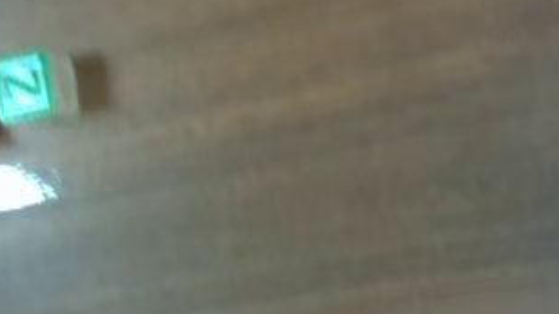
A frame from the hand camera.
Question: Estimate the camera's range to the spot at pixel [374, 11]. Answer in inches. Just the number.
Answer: 11

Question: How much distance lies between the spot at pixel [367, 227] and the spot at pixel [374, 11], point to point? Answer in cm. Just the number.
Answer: 10

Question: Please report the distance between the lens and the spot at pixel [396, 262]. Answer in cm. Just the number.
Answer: 28

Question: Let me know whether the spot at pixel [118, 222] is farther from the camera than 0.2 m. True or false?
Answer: true

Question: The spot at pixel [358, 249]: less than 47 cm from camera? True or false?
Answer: true

